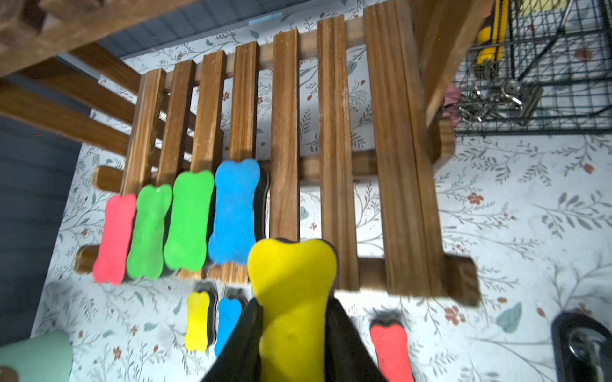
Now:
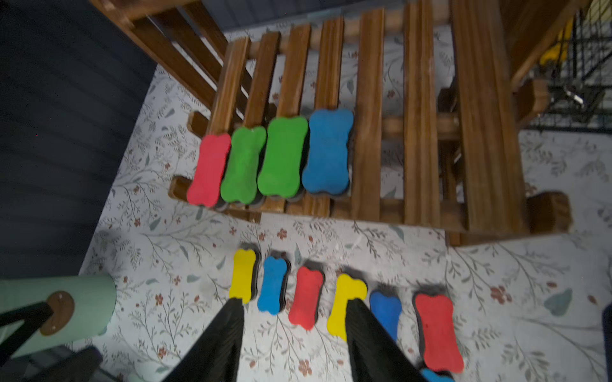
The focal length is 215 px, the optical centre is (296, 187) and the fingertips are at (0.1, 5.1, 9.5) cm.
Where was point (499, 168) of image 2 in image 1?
[416, 221]
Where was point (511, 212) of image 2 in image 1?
[429, 272]
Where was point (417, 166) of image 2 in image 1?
[333, 220]
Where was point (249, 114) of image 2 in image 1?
[163, 163]
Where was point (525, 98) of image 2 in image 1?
[436, 139]
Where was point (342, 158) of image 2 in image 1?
[248, 221]
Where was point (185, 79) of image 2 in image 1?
[79, 134]
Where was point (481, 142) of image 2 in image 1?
[397, 189]
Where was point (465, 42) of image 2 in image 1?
[378, 68]
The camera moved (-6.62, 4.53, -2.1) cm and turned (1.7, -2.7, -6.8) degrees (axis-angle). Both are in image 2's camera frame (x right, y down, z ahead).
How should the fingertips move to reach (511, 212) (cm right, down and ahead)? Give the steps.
Match in image 1: (429, 272)
Lens distortion: small
With the camera's turn undone = (429, 272) rotated by (-1.7, 2.7, 6.8) degrees = (433, 299)
Parallax in y = 299 - 212 = 87 px
Pixels from centre = 299 - 187 = 112 px
Depth = (focal length · move down - pixels from centre · move ahead) / parallax = (215 · 4.53 - 112 · (-2.1)) / 87 = (973.95 - (-235.2)) / 87 = 1209.15 / 87 = 13.9 cm
Right of the camera ≈ 14.0 cm
Down from the camera ≈ 1.5 cm
Offset = (right, down, depth) - fingertips = (14.0, 1.5, 13.9) - (0.1, 5.1, 9.5) = (13.9, -3.6, 4.4) cm
Would closing now pinch that exact spot? no
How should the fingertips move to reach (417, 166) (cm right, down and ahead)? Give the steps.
Match in image 1: (333, 220)
Lens distortion: small
With the camera's turn undone = (333, 220) rotated by (-1.7, 2.7, 6.8) degrees = (339, 232)
Parallax in x = 339 - 417 = -78 px
Pixels from centre = 339 - 296 = 43 px
Depth = (focal length · move right - pixels from centre · move ahead) / parallax = (215 · (-6.62) - 43 · (-2.1)) / (-78) = (-1423.3 - (-90.3)) / (-78) = -1333 / (-78) = 17.1 cm
Right of the camera ≈ 9.7 cm
Down from the camera ≈ -1.5 cm
Offset = (right, down, depth) - fingertips = (9.7, -1.5, 17.1) - (0.1, 5.1, 9.5) = (9.6, -6.6, 7.6) cm
Would closing now pinch that exact spot? no
